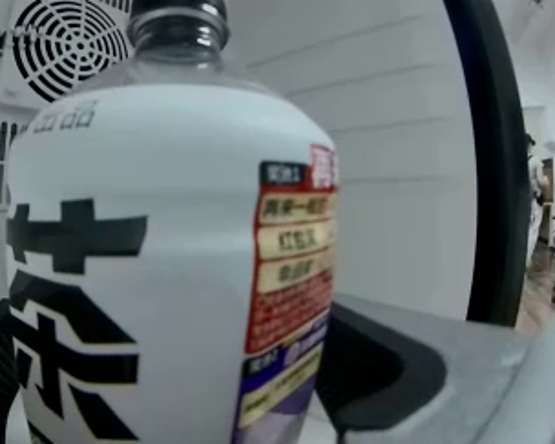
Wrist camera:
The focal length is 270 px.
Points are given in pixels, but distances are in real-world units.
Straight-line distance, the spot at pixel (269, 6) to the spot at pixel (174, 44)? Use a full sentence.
The Euclidean distance from the spot at pixel (269, 6) to the spot at pixel (174, 44) measures 216 mm.
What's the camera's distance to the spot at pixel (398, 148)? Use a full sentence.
Along the camera's viewing axis, the spot at pixel (398, 148) is 209 mm out.
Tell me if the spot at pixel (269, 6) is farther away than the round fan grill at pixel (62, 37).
Yes.
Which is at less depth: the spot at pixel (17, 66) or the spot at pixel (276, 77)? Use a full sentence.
Looking at the spot at pixel (17, 66) and the spot at pixel (276, 77), the camera sits closer to the spot at pixel (17, 66).
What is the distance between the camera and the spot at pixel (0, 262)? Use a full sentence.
The z-distance from the camera to the spot at pixel (0, 262) is 100 mm.
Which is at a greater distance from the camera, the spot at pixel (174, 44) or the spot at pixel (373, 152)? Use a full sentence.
Between the spot at pixel (174, 44) and the spot at pixel (373, 152), the one lying at greater depth is the spot at pixel (373, 152).
